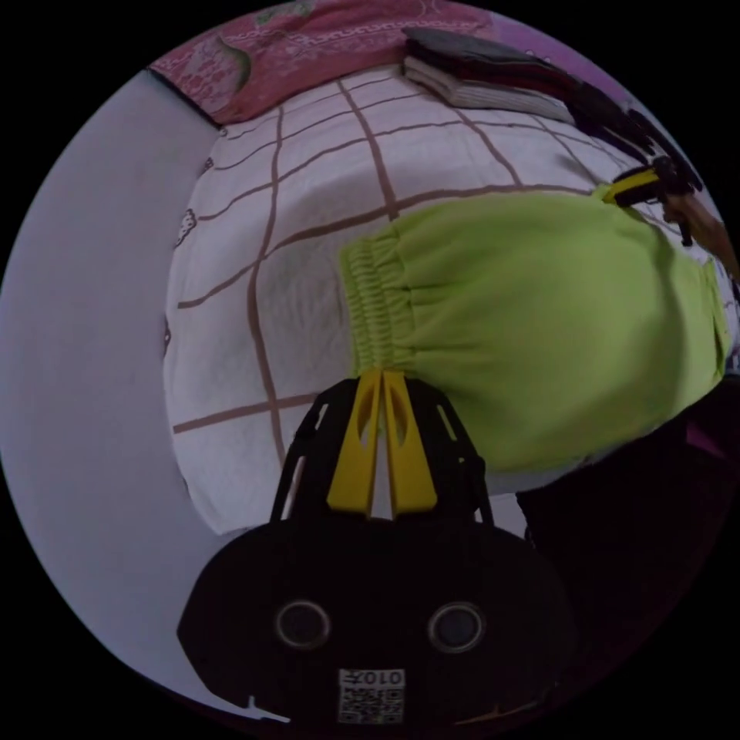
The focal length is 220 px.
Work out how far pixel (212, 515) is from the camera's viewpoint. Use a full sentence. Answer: Along the camera's viewing axis, pixel (212, 515) is 26.2 cm out.
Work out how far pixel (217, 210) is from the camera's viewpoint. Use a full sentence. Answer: Along the camera's viewing axis, pixel (217, 210) is 27.8 cm out.
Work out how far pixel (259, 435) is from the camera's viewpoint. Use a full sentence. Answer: Along the camera's viewing axis, pixel (259, 435) is 25.3 cm out.
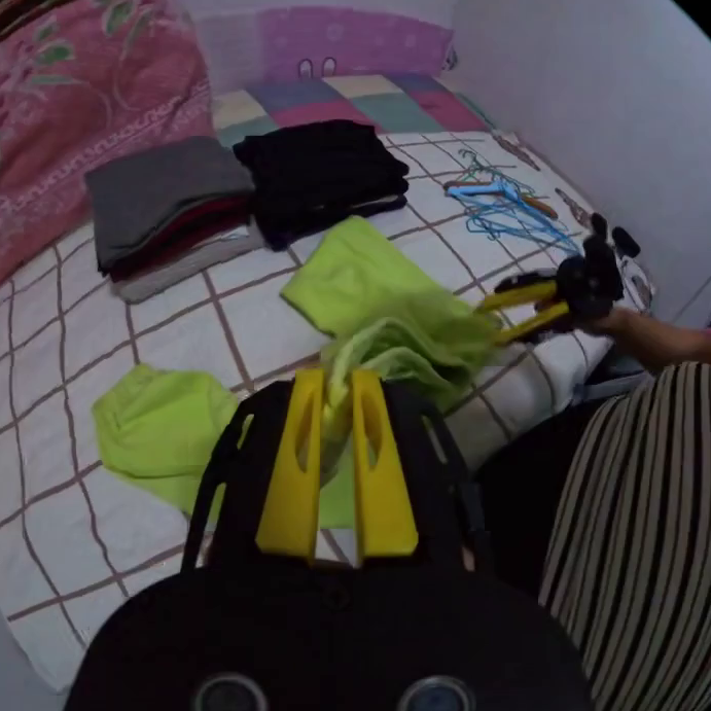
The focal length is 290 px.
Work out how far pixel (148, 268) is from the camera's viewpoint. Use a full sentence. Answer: Along the camera's viewing axis, pixel (148, 268) is 43.1 cm out.
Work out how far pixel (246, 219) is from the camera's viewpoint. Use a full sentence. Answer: Along the camera's viewing axis, pixel (246, 219) is 51.0 cm out.
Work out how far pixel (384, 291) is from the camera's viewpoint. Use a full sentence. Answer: Along the camera's viewing axis, pixel (384, 291) is 53.3 cm out.
